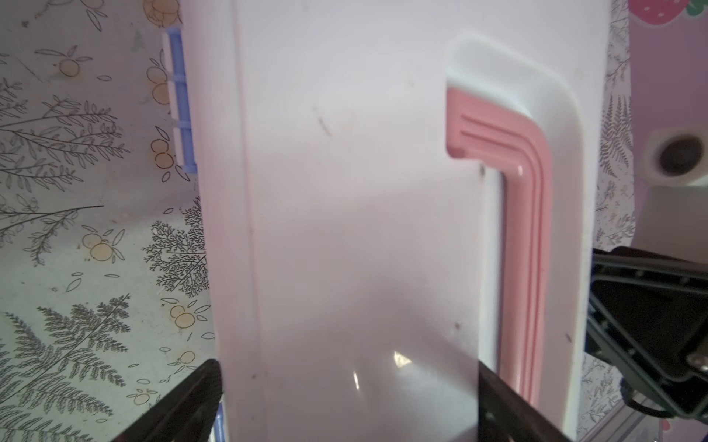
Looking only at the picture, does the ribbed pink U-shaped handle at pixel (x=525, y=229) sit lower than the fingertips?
No.
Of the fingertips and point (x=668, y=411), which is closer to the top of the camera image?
The fingertips are closer to the top edge than point (x=668, y=411).
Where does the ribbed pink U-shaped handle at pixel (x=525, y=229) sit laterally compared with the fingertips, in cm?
To line the gripper up with the ribbed pink U-shaped handle at pixel (x=525, y=229), it needs to move 6.3 centimetres right.
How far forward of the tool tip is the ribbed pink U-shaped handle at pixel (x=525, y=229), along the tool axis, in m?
Projected onto the approach axis, the distance from the fingertips to the ribbed pink U-shaped handle at pixel (x=525, y=229) comes to 0.014 metres.
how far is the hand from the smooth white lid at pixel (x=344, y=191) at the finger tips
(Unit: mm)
The separation between the fingertips and the smooth white lid at pixel (x=344, y=191) measures 69 millimetres.
